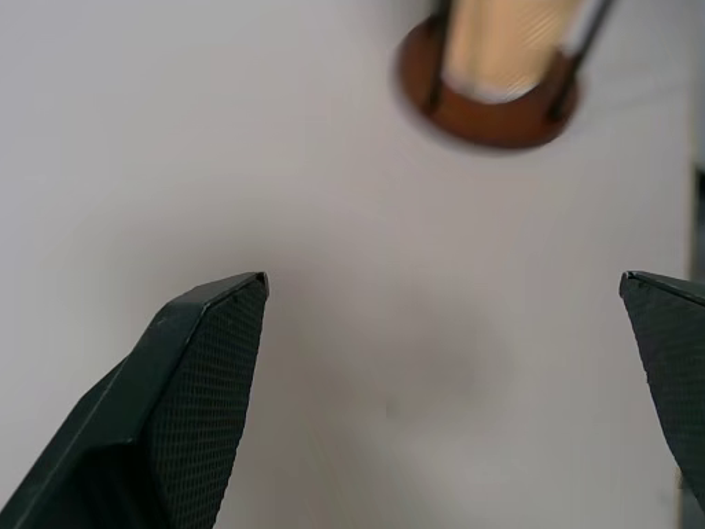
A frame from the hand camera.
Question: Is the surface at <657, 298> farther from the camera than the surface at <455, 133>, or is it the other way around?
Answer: the surface at <455, 133>

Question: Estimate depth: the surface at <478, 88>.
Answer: approximately 28.0 centimetres

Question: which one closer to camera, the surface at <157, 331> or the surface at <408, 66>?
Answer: the surface at <157, 331>

